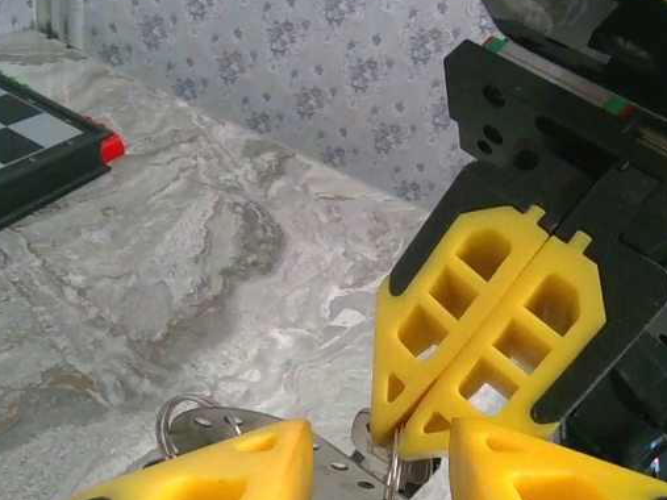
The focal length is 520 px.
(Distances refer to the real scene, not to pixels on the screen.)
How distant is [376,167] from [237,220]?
0.269 metres

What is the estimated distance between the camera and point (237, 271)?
469 mm

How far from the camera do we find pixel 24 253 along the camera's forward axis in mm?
414

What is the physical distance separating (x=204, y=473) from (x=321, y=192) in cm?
54.2

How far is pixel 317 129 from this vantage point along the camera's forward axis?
721mm

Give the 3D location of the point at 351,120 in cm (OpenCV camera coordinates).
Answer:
(2.6, -17.5, 69.8)

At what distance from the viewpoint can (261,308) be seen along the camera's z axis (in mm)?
445

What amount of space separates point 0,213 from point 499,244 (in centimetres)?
42.8

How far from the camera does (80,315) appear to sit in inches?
15.25

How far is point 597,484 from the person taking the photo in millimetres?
64

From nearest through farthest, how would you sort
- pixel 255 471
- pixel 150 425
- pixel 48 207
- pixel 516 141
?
pixel 255 471
pixel 516 141
pixel 150 425
pixel 48 207

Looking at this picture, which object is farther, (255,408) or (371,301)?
(371,301)

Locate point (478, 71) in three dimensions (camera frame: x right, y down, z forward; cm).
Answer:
(3.5, -4.4, 12.4)

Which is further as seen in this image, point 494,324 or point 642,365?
point 642,365

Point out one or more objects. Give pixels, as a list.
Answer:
- keyring [394, 479]

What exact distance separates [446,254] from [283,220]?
43.4 centimetres

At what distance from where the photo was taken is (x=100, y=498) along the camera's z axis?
0.067 m

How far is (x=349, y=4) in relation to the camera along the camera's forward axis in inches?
24.48
